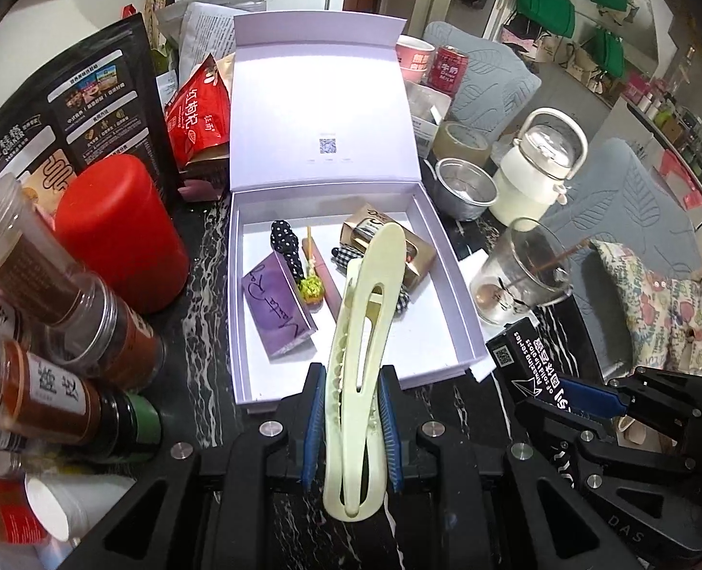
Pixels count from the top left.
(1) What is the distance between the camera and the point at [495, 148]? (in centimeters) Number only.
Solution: 52.5
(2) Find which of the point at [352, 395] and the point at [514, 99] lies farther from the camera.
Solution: point at [514, 99]
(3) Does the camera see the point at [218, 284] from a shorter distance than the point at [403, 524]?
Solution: No.
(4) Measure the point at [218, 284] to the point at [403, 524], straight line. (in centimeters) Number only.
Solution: 31.3
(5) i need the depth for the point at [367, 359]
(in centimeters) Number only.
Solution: 11.0
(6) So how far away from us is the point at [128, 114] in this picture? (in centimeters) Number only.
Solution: 19.7
